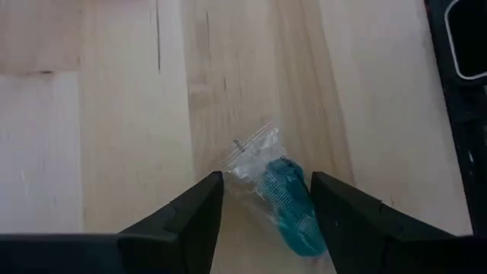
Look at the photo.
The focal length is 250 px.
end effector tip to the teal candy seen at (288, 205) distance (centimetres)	1.4
